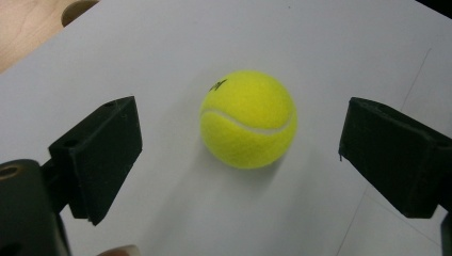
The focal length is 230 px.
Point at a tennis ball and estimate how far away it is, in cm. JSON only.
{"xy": [248, 111], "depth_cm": 13.3}
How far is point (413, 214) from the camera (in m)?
0.068
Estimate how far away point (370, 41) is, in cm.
24.7
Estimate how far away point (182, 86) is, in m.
0.205
